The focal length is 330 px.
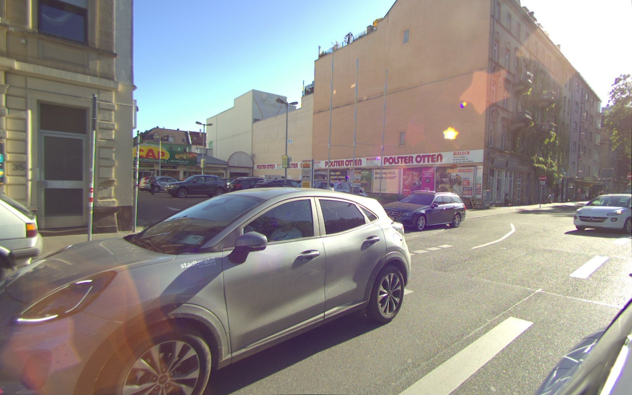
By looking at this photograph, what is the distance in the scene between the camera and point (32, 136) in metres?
8.12

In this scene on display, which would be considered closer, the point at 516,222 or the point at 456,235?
the point at 456,235

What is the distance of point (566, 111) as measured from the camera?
1684 inches

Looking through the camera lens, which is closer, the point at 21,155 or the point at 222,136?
the point at 21,155

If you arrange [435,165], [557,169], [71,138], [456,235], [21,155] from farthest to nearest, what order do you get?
[557,169]
[435,165]
[456,235]
[71,138]
[21,155]

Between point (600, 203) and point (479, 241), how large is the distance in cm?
731

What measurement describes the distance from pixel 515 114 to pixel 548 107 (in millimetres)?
10308

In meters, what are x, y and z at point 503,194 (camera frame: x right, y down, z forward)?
(17.65, 0.04, 30.05)

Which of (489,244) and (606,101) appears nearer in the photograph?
(489,244)

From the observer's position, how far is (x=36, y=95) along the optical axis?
813 centimetres

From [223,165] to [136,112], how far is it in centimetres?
4919

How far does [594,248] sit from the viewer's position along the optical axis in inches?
337

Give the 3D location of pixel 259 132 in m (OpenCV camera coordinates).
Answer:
(-9.86, -10.97, 61.24)

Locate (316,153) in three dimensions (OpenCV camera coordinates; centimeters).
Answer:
(67, -542, 4575)

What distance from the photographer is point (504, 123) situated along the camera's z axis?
1138 inches

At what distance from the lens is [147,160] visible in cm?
4897

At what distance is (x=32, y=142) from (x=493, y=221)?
708 inches

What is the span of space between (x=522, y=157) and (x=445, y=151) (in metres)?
9.16

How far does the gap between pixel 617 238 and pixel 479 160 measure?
17.6 meters

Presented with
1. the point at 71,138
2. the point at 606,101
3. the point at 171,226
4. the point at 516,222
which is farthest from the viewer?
the point at 606,101

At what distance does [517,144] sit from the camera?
103ft

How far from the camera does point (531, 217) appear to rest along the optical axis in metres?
18.4

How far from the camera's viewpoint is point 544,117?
121 ft
